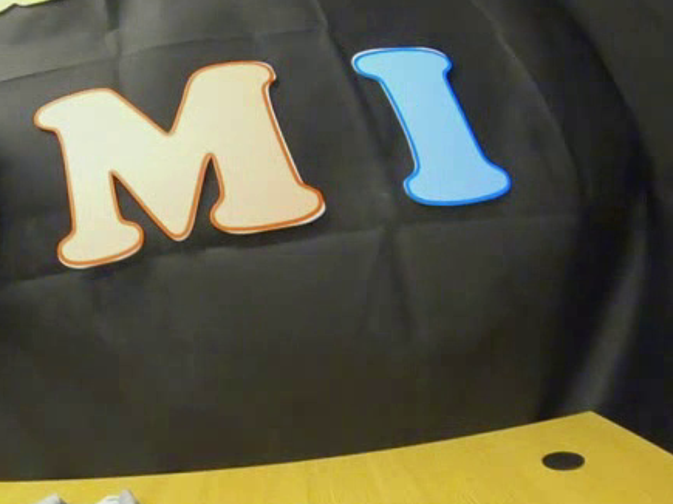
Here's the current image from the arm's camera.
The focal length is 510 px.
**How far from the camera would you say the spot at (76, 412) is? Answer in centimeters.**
Approximately 59.4 centimeters.

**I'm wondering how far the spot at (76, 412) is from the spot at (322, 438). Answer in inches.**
That's roughly 14.1 inches.

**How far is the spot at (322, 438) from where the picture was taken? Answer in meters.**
0.639 meters.

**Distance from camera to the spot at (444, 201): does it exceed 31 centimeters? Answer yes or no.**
yes

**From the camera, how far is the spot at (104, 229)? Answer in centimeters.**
Its depth is about 62.7 centimeters.

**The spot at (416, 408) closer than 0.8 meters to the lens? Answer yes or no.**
yes

